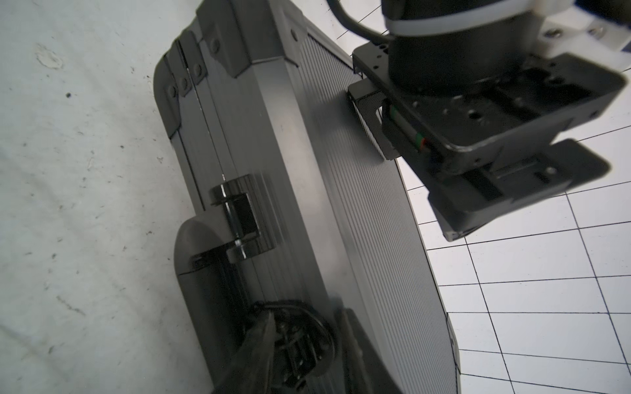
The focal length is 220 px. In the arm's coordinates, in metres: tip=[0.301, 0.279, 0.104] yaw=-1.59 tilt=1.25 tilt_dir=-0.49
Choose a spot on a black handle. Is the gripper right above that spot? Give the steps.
Black handle: pixel (204, 290)
Going straight down, the gripper lands at: (320, 324)
Offset right in the picture ≈ -0.024 m
Offset up in the picture ≈ 0.015 m
Picture right, in the arm's axes = (cos(yaw), sin(yaw)) = (cos(-1.59), sin(-1.59)) = (-0.019, -1.000)
Picture up, in the arm's axes = (-sin(yaw), cos(yaw)) = (1.000, -0.019)
Move = offset right × picture right + offset up × picture up = -0.024 × (-0.019, -1.000) + 0.015 × (1.000, -0.019) = (0.015, 0.024) m
Target = tip + move = (0.301, 0.279) + (0.015, 0.024) = (0.316, 0.303) m
Length of the move = √(0.015² + 0.024²) = 0.028 m
Lined up (within 0.02 m)? 0.028 ≥ 0.02, so no
